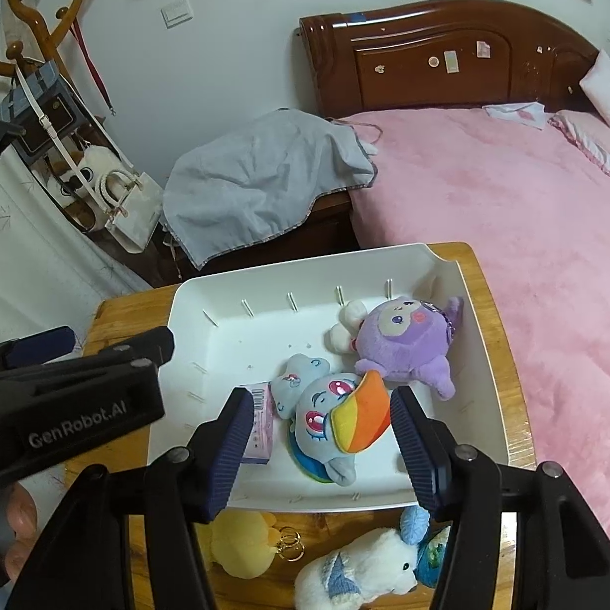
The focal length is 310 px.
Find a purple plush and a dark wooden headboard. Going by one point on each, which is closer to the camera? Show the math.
Purple plush: pixel (405, 339), depth ≈ 26.3 cm
Dark wooden headboard: pixel (391, 58), depth ≈ 65.9 cm
Compare the depths: 26.3 < 65.9
Closer: purple plush
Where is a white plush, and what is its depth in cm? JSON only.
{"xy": [380, 563], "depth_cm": 17.9}
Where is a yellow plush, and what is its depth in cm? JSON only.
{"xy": [239, 541], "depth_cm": 21.7}
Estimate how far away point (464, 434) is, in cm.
25.7
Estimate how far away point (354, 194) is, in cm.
69.0
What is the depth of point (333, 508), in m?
0.195
